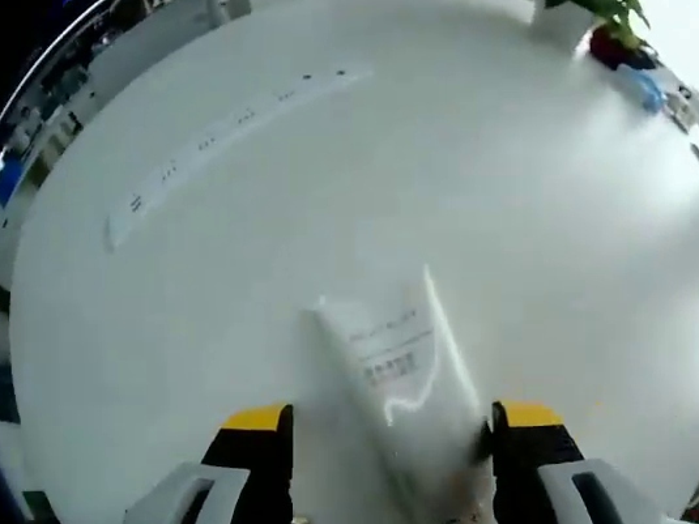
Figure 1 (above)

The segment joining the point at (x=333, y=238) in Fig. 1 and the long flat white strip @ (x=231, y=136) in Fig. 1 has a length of 14 centimetres.
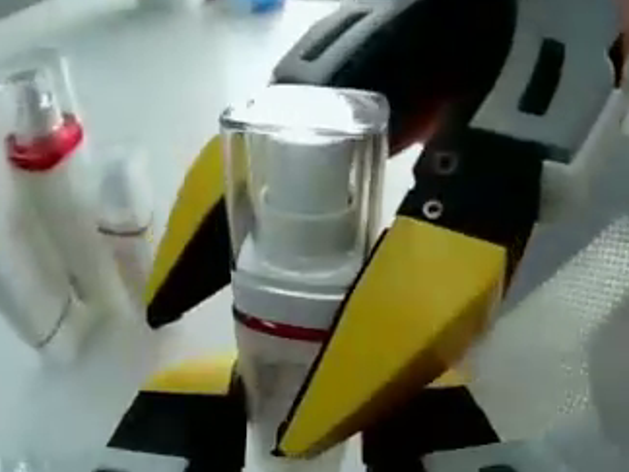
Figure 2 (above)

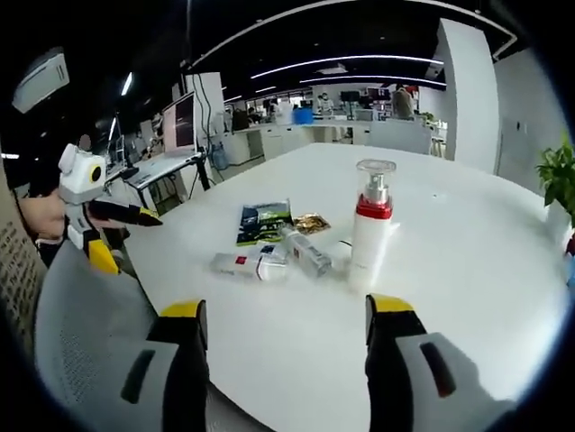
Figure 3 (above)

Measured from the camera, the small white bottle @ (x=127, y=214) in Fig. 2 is 18 centimetres away.
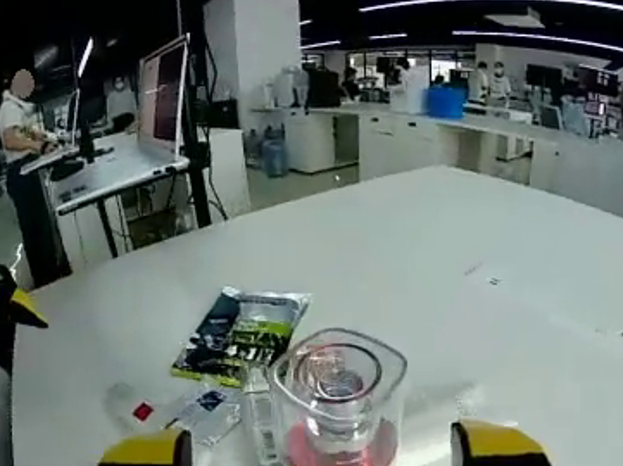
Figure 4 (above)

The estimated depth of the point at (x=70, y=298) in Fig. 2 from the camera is 21 centimetres.
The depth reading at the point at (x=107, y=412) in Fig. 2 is 20 centimetres.
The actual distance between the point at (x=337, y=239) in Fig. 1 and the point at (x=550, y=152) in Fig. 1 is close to 19 centimetres.
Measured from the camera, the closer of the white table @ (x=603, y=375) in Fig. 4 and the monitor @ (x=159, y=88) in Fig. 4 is the white table.
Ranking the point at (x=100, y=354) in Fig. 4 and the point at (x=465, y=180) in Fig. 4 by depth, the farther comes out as the point at (x=465, y=180) in Fig. 4.
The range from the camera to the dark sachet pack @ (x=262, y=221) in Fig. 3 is 41 centimetres.
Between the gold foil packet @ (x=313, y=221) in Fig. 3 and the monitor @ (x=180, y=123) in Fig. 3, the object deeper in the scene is the monitor.
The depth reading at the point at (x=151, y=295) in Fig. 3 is 25 centimetres.
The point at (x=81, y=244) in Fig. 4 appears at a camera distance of 162 centimetres.
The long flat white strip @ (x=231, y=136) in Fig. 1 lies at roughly 21 centimetres from the camera.
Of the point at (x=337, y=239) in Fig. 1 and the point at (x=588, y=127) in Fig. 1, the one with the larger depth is the point at (x=588, y=127) in Fig. 1.
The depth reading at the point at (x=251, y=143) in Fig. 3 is 370 centimetres.
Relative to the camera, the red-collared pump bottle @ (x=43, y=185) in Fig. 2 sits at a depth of 16 centimetres.
